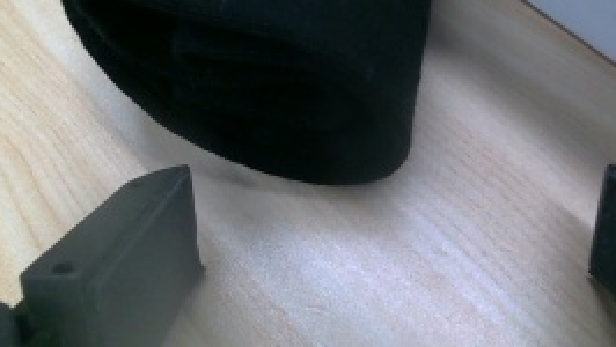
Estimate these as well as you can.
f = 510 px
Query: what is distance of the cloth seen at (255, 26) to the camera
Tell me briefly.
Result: In this image, the depth of the cloth seen at (255, 26) is roughly 8 cm.
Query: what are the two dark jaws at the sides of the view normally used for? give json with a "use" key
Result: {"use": "grasping and holding objects"}
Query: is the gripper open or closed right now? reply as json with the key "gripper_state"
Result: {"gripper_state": "open"}
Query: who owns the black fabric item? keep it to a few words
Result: can't tell from the photo
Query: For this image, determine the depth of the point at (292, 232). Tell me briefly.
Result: The point at (292, 232) is at a depth of 11 cm.
